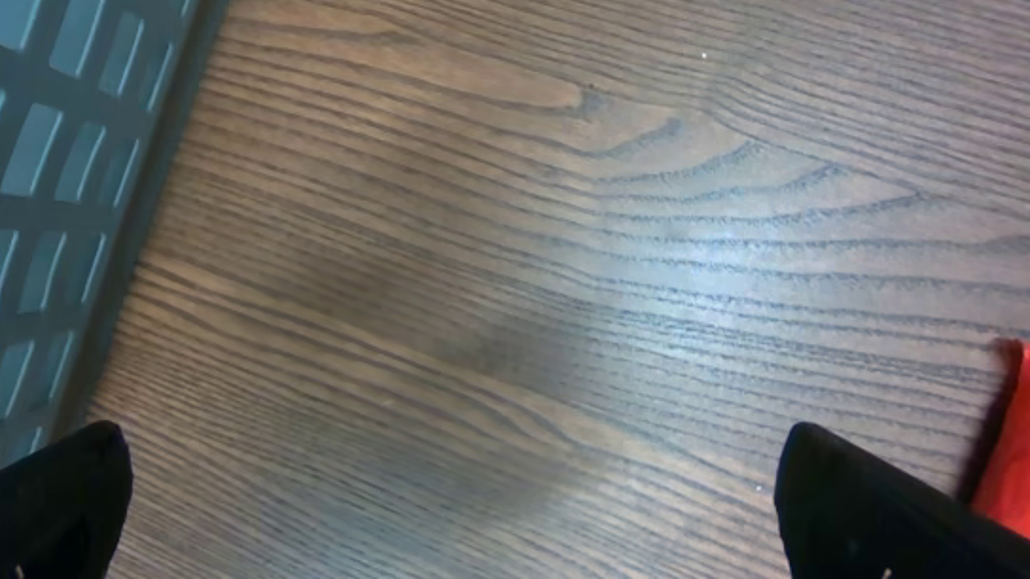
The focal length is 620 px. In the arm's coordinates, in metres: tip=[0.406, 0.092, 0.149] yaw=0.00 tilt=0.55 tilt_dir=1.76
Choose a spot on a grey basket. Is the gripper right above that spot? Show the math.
Grey basket: at (31, 8)
Going straight down, the gripper lands at: (483, 354)
Error right in the image: about -0.108 m
Error up in the image: about 0.094 m
Image right, in the arm's axes = (cos(yaw), sin(yaw)) = (cos(0.00), sin(0.00)) = (1.000, 0.000)
Image up, in the arm's axes = (-sin(yaw), cos(yaw)) = (0.000, 1.000)
Move = error right * image right + error up * image up = -0.108 * (1.000, 0.000) + 0.094 * (0.000, 1.000) = (-0.108, 0.094) m
Goal = tip + move = (0.406, 0.092) + (-0.108, 0.094) = (0.298, 0.186) m
Distance to move = sqrt((-0.108)^2 + 0.094^2) = 0.143 m
Lined up (within 0.02 m)? 0.143 >= 0.02, so no
